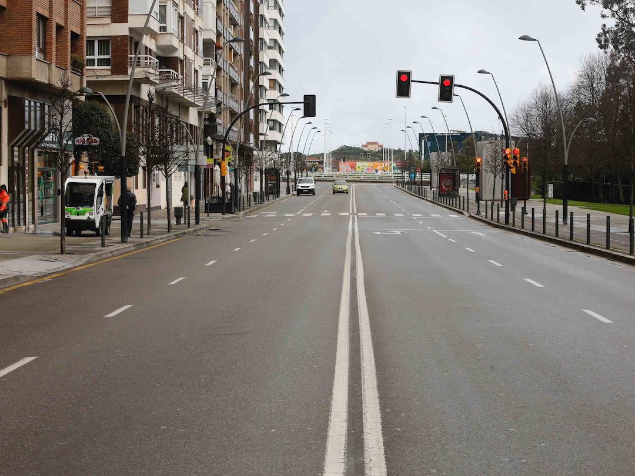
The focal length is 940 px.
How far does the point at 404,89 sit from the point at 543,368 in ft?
88.5

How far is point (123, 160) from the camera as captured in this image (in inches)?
1220

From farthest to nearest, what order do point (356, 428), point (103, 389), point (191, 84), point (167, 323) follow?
point (191, 84)
point (167, 323)
point (103, 389)
point (356, 428)

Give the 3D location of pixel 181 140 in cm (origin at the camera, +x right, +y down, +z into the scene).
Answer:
(-825, -593, 5771)

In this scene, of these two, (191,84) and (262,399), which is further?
(191,84)

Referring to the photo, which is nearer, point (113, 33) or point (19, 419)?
point (19, 419)

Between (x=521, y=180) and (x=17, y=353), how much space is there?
7269cm

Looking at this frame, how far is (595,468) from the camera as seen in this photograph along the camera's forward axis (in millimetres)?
5569

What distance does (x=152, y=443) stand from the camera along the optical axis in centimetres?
621

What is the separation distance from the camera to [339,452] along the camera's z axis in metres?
5.97

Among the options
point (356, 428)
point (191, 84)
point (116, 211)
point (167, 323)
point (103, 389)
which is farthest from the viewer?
point (191, 84)

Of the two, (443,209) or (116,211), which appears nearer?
(116,211)

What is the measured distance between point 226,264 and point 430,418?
15.8m

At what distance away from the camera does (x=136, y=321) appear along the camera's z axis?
12435 mm

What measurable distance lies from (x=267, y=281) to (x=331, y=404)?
34.8ft

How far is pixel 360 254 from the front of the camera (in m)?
25.6

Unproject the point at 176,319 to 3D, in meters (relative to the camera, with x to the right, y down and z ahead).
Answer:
(-1.88, 1.08, 12.55)

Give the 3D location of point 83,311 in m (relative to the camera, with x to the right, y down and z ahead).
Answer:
(-3.36, 1.05, 13.63)

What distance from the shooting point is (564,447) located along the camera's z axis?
19.8 feet

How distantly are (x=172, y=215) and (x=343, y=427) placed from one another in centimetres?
5155

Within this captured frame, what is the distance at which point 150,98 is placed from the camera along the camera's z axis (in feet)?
135

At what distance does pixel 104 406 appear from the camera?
7.35 meters

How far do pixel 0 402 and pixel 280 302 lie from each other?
7108mm
